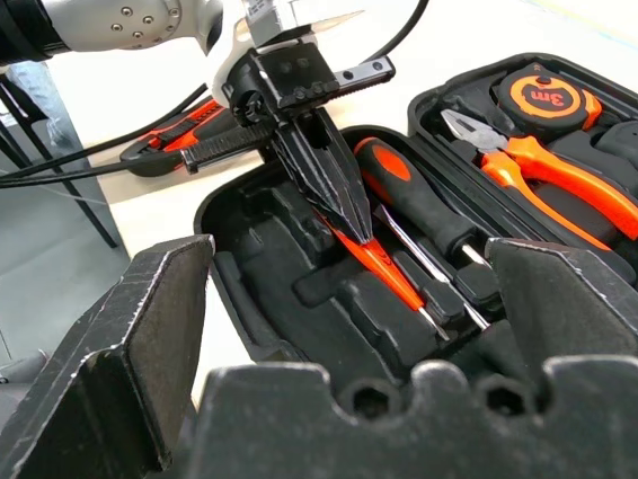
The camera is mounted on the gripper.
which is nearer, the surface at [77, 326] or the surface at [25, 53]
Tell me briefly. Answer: The surface at [77, 326] is closer to the camera.
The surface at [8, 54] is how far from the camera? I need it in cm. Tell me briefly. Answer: 23.9 cm.
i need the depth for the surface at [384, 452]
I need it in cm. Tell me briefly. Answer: That's 4.3 cm.
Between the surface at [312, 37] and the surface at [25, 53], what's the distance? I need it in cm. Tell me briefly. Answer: The distance is about 15.7 cm.
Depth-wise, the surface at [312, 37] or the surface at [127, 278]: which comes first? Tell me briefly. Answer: The surface at [127, 278], by the look of it.
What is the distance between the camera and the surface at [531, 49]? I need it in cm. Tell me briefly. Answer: 37.0 cm or so.
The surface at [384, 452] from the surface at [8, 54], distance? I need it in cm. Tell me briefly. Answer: Around 28.8 cm.
